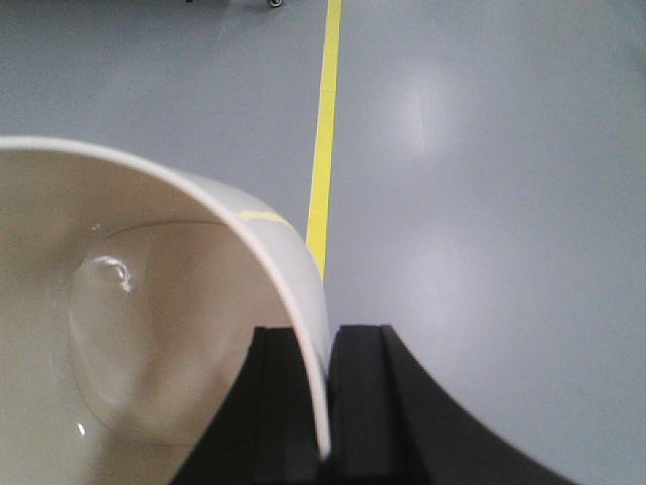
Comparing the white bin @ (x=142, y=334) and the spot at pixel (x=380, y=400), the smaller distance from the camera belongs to the spot at pixel (x=380, y=400).
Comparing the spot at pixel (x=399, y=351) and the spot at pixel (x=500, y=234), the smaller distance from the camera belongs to the spot at pixel (x=399, y=351).
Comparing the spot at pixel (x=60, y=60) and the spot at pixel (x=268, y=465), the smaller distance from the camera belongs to the spot at pixel (x=268, y=465).
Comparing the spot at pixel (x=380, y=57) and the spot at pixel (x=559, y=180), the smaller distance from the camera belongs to the spot at pixel (x=559, y=180).
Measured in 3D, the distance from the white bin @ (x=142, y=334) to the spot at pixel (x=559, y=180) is 61.3 in.
